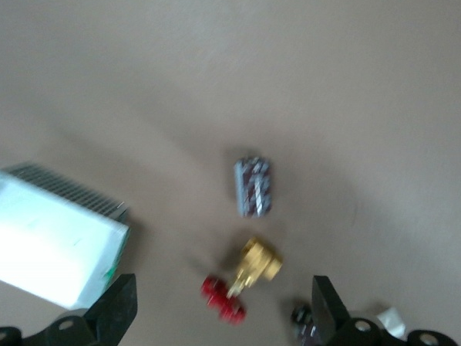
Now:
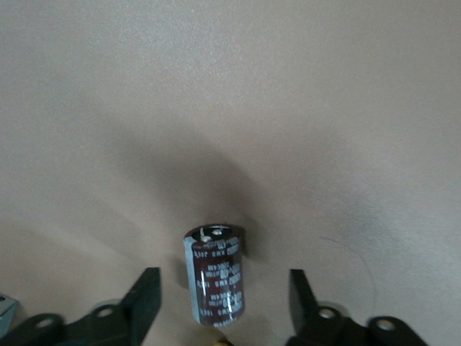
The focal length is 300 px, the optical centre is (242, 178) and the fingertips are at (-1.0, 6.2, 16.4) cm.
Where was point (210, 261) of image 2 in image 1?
[250, 175]
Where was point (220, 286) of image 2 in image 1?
[255, 191]
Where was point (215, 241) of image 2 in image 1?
[254, 162]
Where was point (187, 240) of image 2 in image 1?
[237, 165]
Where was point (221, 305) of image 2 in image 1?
[255, 203]
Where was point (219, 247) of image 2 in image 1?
[256, 165]
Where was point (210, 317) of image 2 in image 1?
[249, 212]
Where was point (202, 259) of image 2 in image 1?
[246, 174]
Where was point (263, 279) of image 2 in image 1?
[282, 194]
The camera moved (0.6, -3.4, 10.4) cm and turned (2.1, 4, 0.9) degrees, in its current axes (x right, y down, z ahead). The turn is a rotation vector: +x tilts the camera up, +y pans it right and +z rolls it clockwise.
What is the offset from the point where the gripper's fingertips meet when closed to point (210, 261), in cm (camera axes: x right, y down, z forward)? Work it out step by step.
In image 1: (250, 175)
Lens distortion: small
Corrected for the turn = (250, 175) rotated by (-2.1, -4, -0.9) degrees = (229, 186)
Shift in y = 186 - 261 = -75 px
Pixels from centre = 186 - 178 = 8 px
Depth = (focal length * move down - pixels from centre * move ahead) / shift = (300 * (-3.4) - 8 * 10.4) / (-75) = (-1020 - 83.2) / (-75) = -1103.2 / (-75) = 14.7 cm
Right of the camera = (x - centre x) * depth / focal length = (210 - 242) * 14.7 / 300 = -1.6 cm
Down from the camera = (y - centre y) * depth / focal length = (261 - 178) * 14.7 / 300 = 4.1 cm
From the fingertips = (right, down, depth) - fingertips = (-1.6, 4.1, 14.7) - (-1.0, 6.2, 16.4) = (-0.6, -2.1, -1.7) cm
Between the fingers? no
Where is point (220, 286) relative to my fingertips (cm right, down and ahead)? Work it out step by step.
In image 1: (255, 191)
Lens distortion: small
Corrected for the turn = (255, 191) rotated by (-2.1, -4, -0.9) degrees = (234, 202)
Shift in y = 202 - 286 = -84 px
Pixels from centre = 202 - 178 = 24 px
Depth = (focal length * move down - pixels from centre * move ahead) / shift = (300 * (-3.4) - 24 * 10.4) / (-84) = (-1020 - 249.6) / (-84) = -1269.6 / (-84) = 15.1 cm
Right of the camera = (x - centre x) * depth / focal length = (220 - 242) * 15.1 / 300 = -1.1 cm
Down from the camera = (y - centre y) * depth / focal length = (286 - 178) * 15.1 / 300 = 5.4 cm
From the fingertips = (right, down, depth) - fingertips = (-1.1, 5.4, 15.1) - (-1.0, 6.2, 16.4) = (-0.1, -0.8, -1.3) cm
Between the fingers? yes
